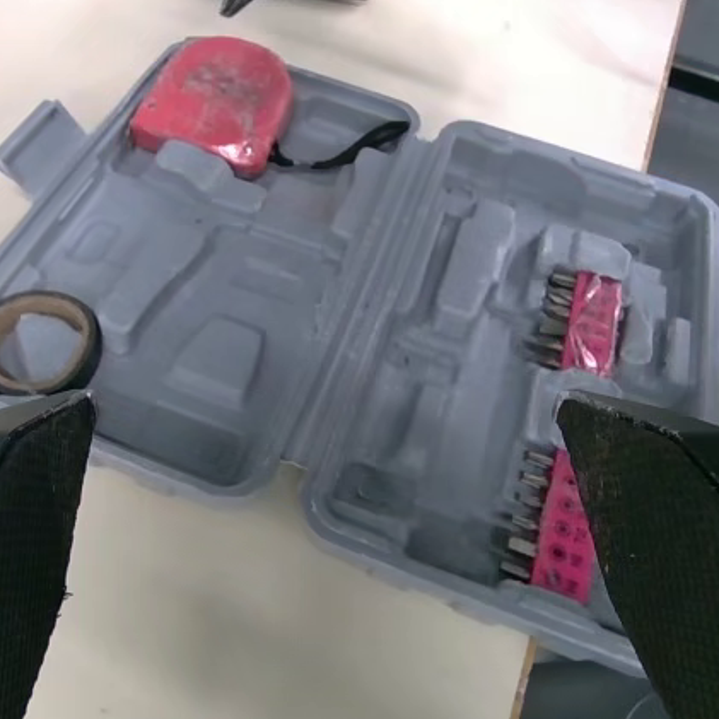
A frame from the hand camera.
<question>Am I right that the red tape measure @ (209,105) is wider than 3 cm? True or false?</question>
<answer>True</answer>
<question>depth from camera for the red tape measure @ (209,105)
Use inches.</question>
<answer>Somewhere near 11.2 in.</answer>
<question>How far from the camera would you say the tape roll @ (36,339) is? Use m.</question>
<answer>Roughly 0.227 m from the viewpoint.</answer>
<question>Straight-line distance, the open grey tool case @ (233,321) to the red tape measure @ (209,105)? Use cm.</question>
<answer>roughly 10.6 cm</answer>
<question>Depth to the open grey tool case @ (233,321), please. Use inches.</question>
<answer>About 9.3 in from the camera.</answer>
